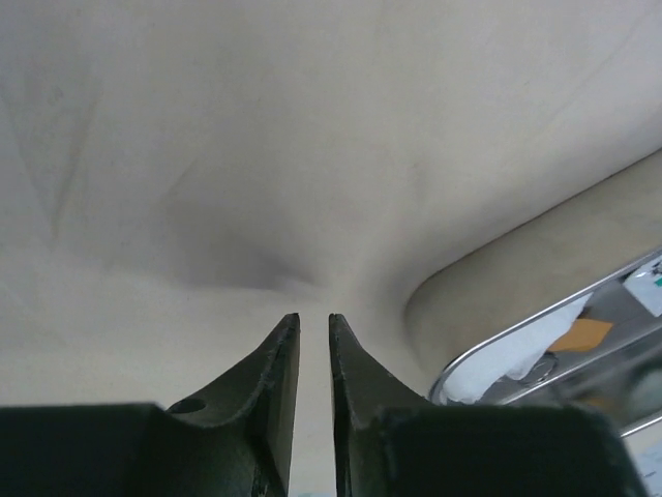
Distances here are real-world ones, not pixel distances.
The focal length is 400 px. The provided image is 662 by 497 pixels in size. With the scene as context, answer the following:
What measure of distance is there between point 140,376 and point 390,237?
0.122 meters

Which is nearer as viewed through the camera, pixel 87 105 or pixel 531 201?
pixel 87 105

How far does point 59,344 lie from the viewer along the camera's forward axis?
0.504 feet

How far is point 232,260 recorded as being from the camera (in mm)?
149

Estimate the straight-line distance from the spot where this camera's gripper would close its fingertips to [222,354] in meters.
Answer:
0.054

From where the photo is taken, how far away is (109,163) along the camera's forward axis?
11.9cm

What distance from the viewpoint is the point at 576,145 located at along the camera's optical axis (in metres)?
0.154

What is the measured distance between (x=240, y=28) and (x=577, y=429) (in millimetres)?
114

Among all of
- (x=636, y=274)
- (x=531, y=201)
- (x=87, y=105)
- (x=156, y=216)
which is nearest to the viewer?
(x=87, y=105)

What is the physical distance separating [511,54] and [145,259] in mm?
140

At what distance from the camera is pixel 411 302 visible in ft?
0.599

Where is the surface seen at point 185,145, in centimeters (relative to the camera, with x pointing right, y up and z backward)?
(-4.6, 3.2, -12.1)

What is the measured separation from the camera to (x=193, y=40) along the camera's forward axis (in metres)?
0.106

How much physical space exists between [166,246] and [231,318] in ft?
0.137

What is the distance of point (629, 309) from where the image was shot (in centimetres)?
22.3

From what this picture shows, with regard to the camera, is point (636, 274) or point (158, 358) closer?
point (158, 358)

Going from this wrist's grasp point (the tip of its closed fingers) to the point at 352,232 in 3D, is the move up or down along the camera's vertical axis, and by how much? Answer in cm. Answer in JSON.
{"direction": "up", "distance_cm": 3.2}

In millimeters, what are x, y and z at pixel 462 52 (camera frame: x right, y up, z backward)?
(39, 62, -124)

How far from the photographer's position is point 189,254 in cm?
14.3

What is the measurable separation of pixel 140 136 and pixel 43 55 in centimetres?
2.8

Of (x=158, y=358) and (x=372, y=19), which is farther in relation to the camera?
(x=158, y=358)

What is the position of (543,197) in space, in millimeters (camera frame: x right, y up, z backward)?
(85, 22, -165)

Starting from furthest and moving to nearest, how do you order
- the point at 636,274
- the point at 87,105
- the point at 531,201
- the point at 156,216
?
the point at 636,274
the point at 531,201
the point at 156,216
the point at 87,105

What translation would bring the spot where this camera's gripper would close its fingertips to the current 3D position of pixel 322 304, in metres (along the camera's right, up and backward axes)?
(0.002, 0.002, -0.024)

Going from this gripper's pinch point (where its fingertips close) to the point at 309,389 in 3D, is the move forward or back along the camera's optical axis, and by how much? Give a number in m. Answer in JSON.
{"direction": "forward", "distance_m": 0.057}

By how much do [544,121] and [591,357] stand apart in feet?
0.573

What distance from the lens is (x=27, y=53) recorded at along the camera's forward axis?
0.100 metres
